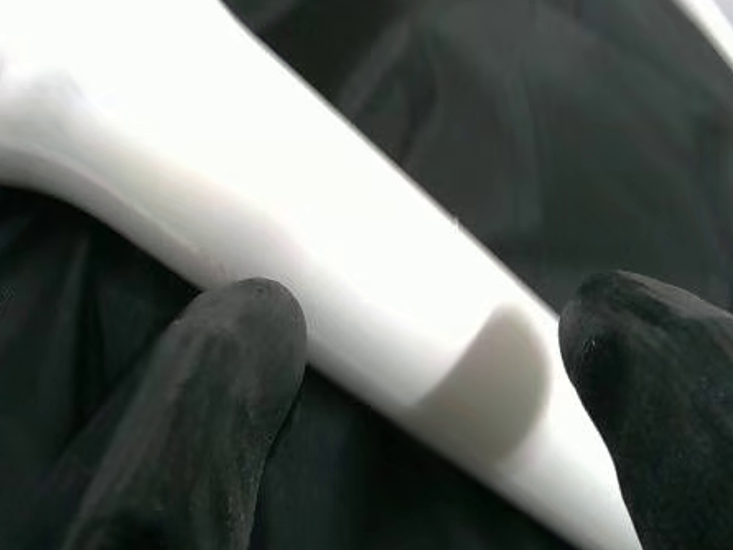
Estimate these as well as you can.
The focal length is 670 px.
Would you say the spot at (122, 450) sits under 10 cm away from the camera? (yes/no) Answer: yes
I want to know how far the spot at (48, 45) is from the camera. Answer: The estimated depth of the spot at (48, 45) from the camera is 9 cm.
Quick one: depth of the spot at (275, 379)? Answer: The z-distance from the camera to the spot at (275, 379) is 9 cm.
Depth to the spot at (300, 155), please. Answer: The camera sees the spot at (300, 155) at a depth of 11 cm.
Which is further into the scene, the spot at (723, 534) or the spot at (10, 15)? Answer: Of the spot at (723, 534) and the spot at (10, 15), the one sitting further away is the spot at (10, 15).
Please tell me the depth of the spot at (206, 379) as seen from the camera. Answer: Seen from the camera, the spot at (206, 379) lies at a depth of 7 cm.
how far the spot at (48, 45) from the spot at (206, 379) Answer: Measured in 3D, the distance from the spot at (48, 45) to the spot at (206, 379) is 5 cm.
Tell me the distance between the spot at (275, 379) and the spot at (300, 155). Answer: The segment joining the spot at (275, 379) and the spot at (300, 155) has a length of 4 cm.
